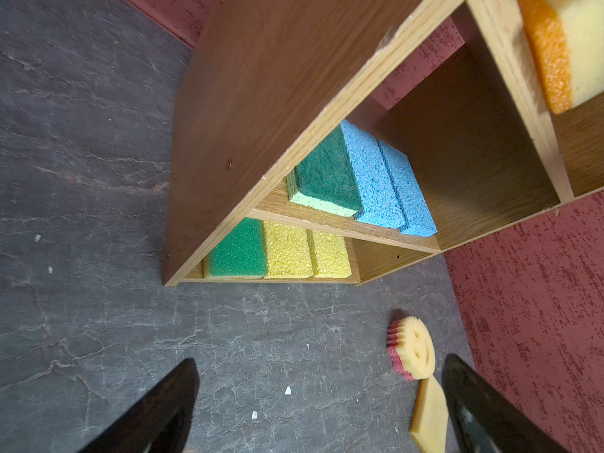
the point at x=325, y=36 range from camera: 11.4 cm
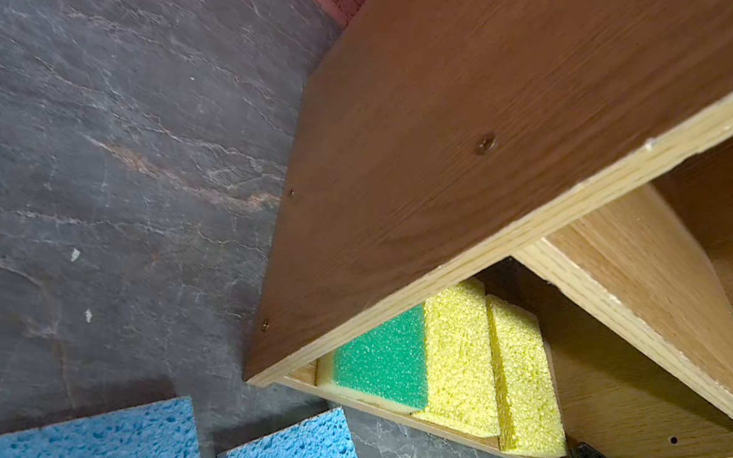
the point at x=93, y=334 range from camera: 18.9 cm
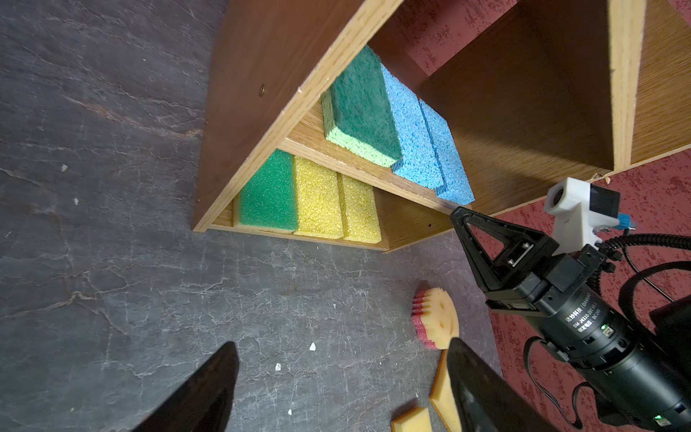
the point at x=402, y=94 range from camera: 27.8 cm
